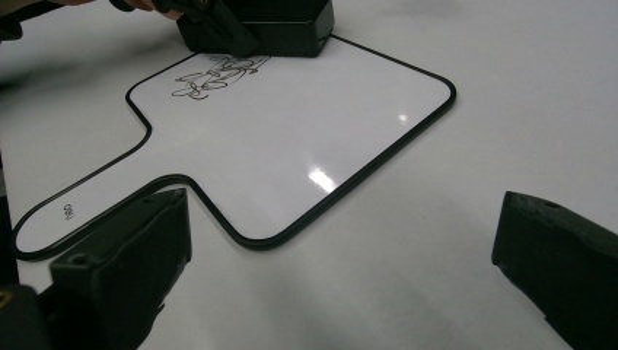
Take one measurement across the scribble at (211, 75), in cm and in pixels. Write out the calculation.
Physical size ≈ 6.6 cm
Endpoints: (174, 95), (247, 58)
Size in the image = sqrt((247 - 174)^2 + (95 - 58)^2) = 82 px
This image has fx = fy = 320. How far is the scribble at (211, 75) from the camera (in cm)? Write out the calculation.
Distance from the camera = focal length * physical size / size in the image = 320 * 6.6 / 82 = 25.8 cm
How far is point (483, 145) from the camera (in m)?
0.169
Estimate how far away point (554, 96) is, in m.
0.183
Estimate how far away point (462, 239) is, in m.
0.138
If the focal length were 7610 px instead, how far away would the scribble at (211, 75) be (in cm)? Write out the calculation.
Distance from the camera = focal length * physical size / size in the image = 7610 * 6.6 / 82 = 612.5 cm
